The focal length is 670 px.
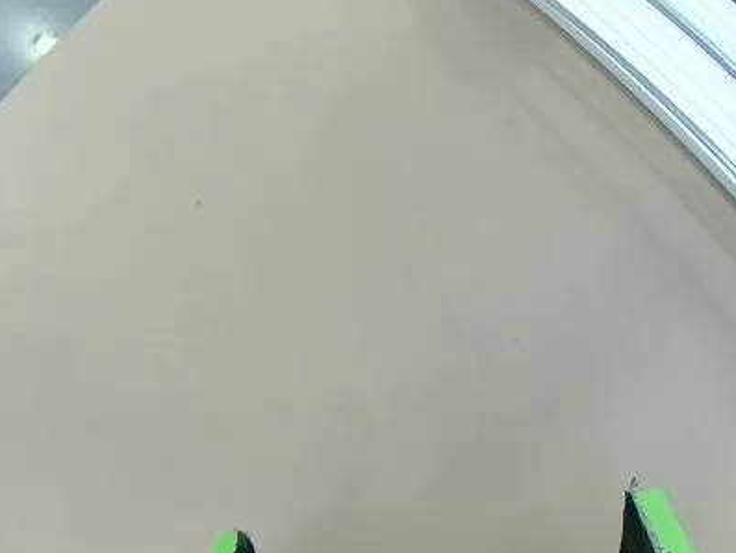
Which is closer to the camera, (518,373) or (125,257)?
(518,373)

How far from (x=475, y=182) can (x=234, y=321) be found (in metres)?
0.110

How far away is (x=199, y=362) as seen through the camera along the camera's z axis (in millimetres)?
267

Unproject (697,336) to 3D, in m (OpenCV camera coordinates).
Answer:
(0.121, 0.020, 0.225)

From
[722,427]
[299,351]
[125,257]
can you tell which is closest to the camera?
[722,427]

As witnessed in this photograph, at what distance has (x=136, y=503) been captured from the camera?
0.263m

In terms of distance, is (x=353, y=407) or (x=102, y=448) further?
(x=102, y=448)

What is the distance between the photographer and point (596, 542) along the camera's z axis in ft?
0.723

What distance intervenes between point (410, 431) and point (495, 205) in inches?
3.58

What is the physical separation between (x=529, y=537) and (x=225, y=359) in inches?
5.39

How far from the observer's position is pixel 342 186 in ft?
0.875

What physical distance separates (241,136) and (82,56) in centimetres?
11.3

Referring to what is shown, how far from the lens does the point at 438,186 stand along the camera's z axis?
0.258 m

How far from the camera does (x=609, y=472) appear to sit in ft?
0.736

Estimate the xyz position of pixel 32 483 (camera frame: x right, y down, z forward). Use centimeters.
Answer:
(-15.8, 9.4, 27.7)

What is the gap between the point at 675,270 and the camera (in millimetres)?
231

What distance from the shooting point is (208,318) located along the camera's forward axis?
270mm

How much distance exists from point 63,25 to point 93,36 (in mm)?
1468

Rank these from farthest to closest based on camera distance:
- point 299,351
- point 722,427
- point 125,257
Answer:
point 125,257
point 299,351
point 722,427

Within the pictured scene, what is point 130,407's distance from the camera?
0.890 ft

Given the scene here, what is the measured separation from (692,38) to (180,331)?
9.57 inches

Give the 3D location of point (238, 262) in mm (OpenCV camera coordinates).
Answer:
(-53, -6, 271)

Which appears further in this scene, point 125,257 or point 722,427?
point 125,257
